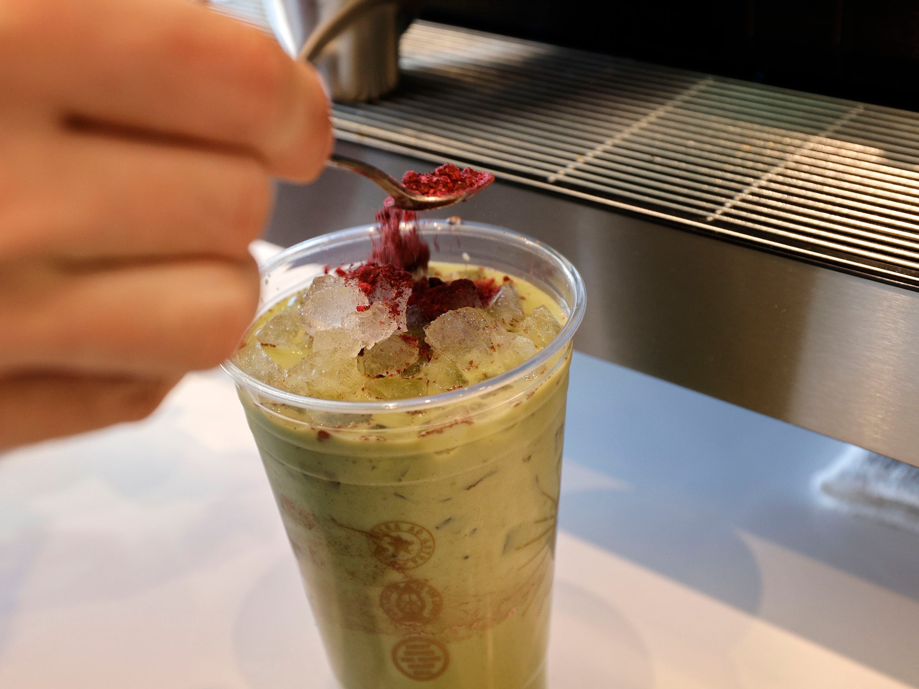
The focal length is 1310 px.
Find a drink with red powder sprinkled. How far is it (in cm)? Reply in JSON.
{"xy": [423, 483], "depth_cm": 33.8}
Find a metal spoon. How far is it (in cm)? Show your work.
Pixel: (398, 189)
Opposite edges: (327, 163), (463, 200)
Apparent size = √((463 − 327)² + (200 − 163)²) = 141 px
True size ≈ 3.9 cm
Distance = focal length × true size ÷ apparent size = 1310 × 3.9 ÷ 141 = 36.2 cm
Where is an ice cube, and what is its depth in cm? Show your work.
Pixel: (328, 376)
Opposite edges: (288, 373), (365, 378)
Apparent size = √((365 − 288)² + (378 − 373)²) = 77 px
True size ≈ 2.1 cm
Distance = focal length × true size ÷ apparent size = 1310 × 2.1 ÷ 77 = 35.7 cm
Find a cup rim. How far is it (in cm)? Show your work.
Pixel: (429, 399)
Opposite edges: (224, 360), (584, 290)
Apparent size = √((584 − 224)² + (360 − 290)²) = 367 px
True size ≈ 9.6 cm
Distance = focal length × true size ÷ apparent size = 1310 × 9.6 ÷ 367 = 34.3 cm
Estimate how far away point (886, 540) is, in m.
0.47
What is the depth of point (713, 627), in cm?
45.0
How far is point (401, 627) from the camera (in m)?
0.38
